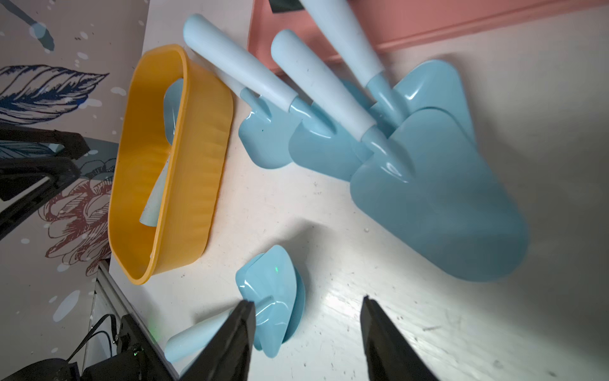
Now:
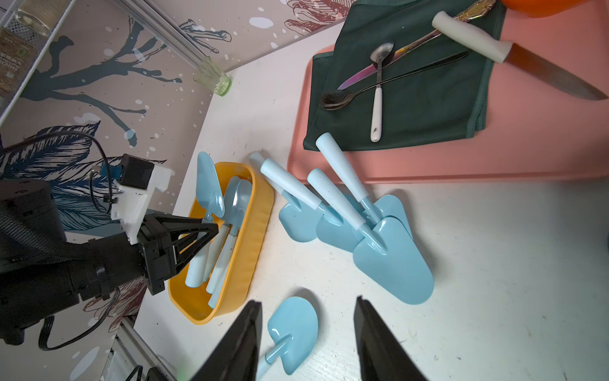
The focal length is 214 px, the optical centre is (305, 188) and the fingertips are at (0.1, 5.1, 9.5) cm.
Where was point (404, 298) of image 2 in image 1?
[450, 268]
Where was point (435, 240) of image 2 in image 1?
[525, 148]
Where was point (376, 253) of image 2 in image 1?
[394, 181]
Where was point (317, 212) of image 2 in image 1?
[291, 117]
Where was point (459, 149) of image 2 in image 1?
out of view
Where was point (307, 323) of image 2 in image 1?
[288, 286]
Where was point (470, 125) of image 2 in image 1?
out of view
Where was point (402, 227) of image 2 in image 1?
[452, 126]
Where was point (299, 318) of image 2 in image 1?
[277, 277]
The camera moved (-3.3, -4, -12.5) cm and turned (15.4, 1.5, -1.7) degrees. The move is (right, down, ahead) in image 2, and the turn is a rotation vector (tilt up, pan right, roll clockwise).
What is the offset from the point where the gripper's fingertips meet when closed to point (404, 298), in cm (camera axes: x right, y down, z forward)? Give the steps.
In image 1: (450, 268)
Lens distortion: small
With the camera's turn undone = (450, 268) rotated by (-15.4, -1.5, 1.7) degrees = (460, 346)
Disparity in x = 460 - 404 = 56 px
Pixels from centre = 460 - 305 = 155 px
Depth = (focal length · move right - pixels from centre · move ahead) / disparity = (214 · (-3.3) - 155 · (-12.5)) / 56 = (-706.2 - (-1937.5)) / 56 = 1231.3 / 56 = 22.0 cm
Right of the camera ≈ 10.2 cm
Down from the camera ≈ 10.6 cm
Offset = (right, down, depth) - fingertips = (10.2, 10.6, 22.0) - (0.1, 5.1, 9.5) = (10.1, 5.5, 12.5) cm
Is that point where the fingertips would close? no
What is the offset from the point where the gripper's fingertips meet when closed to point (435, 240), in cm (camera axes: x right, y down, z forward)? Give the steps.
In image 1: (525, 148)
Lens distortion: small
With the camera's turn undone = (525, 148) rotated by (-15.4, -1.5, 1.7) degrees = (512, 213)
Disparity in x = 512 - 435 = 77 px
Pixels from centre = 512 - 305 = 207 px
Depth = (focal length · move right - pixels from centre · move ahead) / disparity = (214 · (-3.3) - 207 · (-12.5)) / 77 = (-706.2 - (-2587.5)) / 77 = 1881.3 / 77 = 24.4 cm
Right of the camera ≈ 14.9 cm
Down from the camera ≈ 5.6 cm
Offset = (right, down, depth) - fingertips = (14.9, 5.6, 24.4) - (0.1, 5.1, 9.5) = (14.8, 0.5, 14.9) cm
Is that point where the fingertips would close? no
